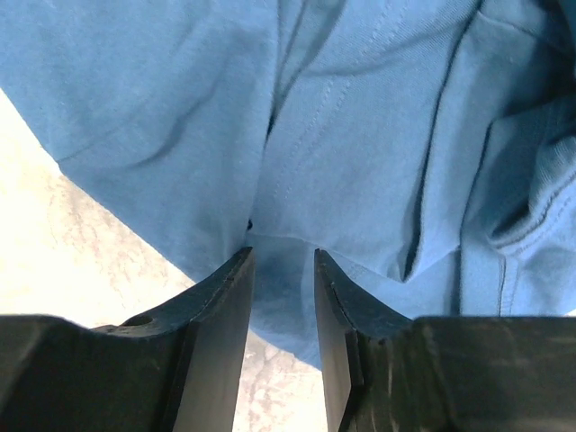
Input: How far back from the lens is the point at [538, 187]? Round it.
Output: About 11 cm
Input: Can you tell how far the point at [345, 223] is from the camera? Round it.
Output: About 17 cm
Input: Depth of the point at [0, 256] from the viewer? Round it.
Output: About 15 cm
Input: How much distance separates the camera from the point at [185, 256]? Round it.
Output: About 15 cm
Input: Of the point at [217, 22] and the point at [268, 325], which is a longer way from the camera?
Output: The point at [268, 325]
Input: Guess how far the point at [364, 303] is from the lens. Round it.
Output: About 9 cm
